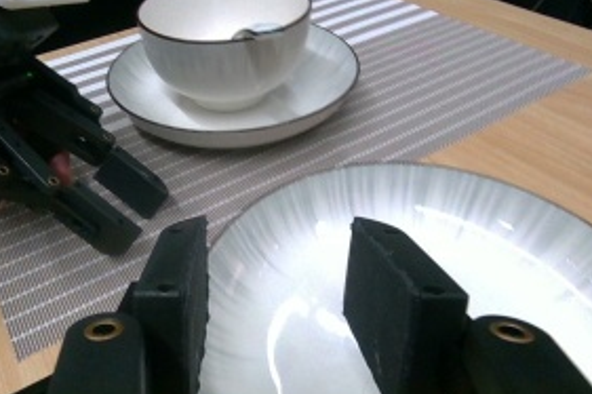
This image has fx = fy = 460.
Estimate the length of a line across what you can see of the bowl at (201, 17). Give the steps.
Physical size ≈ 10.1 cm
Edges: (144, 47), (304, 47)
Size in the image = 304 − 144 = 160 px
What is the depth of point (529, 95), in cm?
33.6
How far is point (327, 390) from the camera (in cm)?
17.7
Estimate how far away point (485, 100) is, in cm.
33.5
